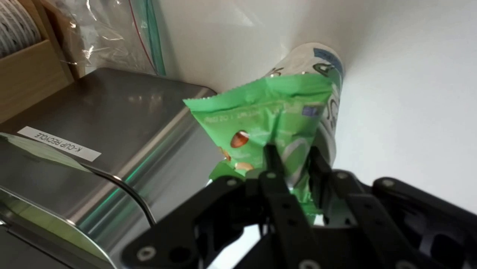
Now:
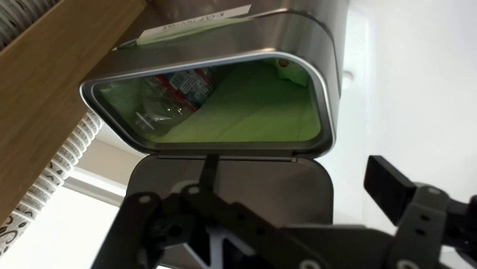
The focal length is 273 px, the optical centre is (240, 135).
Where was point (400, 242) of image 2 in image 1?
on the gripper
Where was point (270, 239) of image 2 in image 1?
on the gripper
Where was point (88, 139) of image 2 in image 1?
out of view
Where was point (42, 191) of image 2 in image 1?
out of view
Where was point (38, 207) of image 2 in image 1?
out of view
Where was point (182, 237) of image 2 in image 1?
on the gripper
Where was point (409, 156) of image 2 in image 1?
out of view
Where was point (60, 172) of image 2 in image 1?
out of view
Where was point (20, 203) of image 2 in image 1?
out of view
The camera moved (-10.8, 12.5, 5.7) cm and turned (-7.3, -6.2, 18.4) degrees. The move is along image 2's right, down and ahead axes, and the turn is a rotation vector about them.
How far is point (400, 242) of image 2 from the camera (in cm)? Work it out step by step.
Same point in image 1: it moves with the camera, so can't triangulate
Depth by eye ~ 7.8 cm
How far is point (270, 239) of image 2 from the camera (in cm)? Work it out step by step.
Same point in image 1: it moves with the camera, so can't triangulate
Depth by eye ~ 8.0 cm
